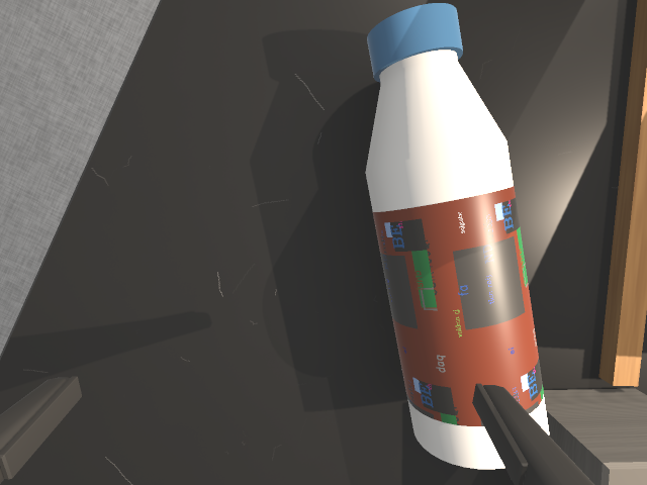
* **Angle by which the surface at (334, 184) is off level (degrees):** 0°
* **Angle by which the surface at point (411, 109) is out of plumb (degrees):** 56°
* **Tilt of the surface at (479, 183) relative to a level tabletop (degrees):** 13°
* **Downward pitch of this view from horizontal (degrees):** 84°
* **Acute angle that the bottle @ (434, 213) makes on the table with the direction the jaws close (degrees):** 77°
